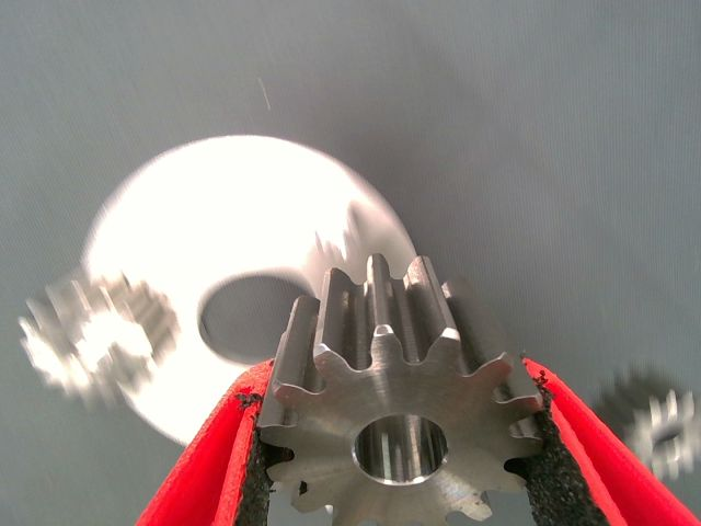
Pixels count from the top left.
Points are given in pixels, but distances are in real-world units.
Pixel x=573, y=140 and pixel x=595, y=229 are 0.040 metres apart.
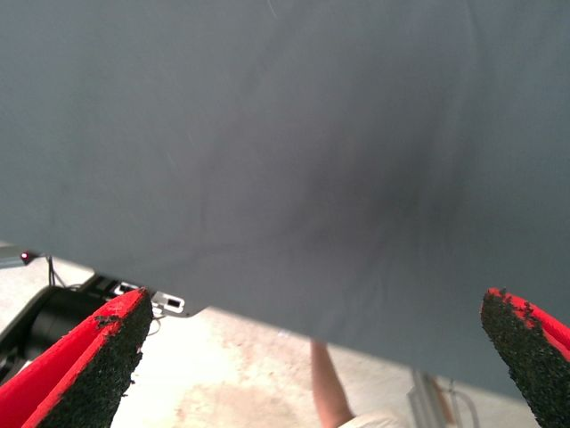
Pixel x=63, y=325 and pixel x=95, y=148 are 0.402 metres apart.
